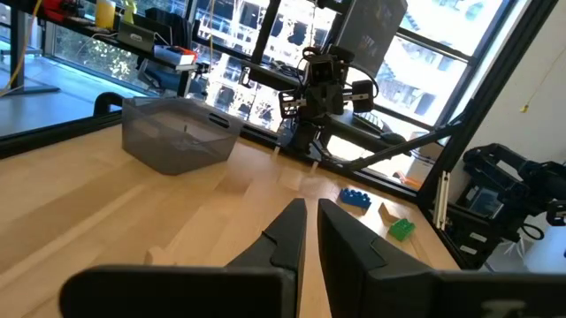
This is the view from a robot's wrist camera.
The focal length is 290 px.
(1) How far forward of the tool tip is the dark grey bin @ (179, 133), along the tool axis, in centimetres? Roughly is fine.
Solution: 35 centimetres
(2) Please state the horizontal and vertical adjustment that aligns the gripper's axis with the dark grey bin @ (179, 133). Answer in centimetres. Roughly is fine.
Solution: Left 18 centimetres; down 6 centimetres
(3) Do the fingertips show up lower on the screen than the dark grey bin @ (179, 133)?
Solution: Yes
